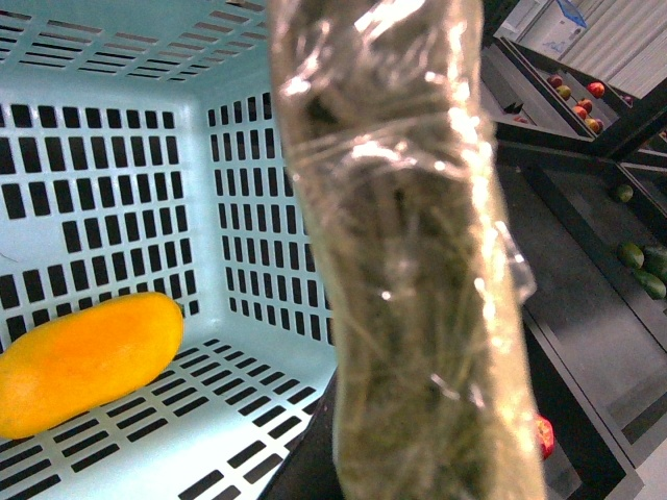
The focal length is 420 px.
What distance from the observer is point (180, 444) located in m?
0.231

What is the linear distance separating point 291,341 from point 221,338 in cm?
6.6

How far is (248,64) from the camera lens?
25.9 cm

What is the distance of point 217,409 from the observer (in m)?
0.258

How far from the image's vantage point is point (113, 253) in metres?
0.292

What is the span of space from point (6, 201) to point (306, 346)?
207 mm

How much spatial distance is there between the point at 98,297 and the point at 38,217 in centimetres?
6.4

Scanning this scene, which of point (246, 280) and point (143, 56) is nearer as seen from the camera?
point (143, 56)

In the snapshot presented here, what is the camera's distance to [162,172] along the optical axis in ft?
1.006

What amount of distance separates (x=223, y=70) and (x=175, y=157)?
7.9 centimetres

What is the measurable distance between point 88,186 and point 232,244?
10.7 cm

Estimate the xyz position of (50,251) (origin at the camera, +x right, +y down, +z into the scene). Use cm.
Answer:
(-17.9, -0.3, 26.0)

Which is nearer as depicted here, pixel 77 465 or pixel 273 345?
pixel 77 465

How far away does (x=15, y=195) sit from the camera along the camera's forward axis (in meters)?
0.244

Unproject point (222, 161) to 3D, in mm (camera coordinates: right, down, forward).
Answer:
(-84, -71, 314)

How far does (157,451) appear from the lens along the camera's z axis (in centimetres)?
22.5

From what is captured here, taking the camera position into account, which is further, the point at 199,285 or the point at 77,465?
the point at 199,285

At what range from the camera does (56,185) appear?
0.259m

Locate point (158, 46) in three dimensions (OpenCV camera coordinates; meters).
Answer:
(-0.094, -0.112, 0.222)

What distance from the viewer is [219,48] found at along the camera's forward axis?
0.235m

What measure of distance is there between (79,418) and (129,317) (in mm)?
64
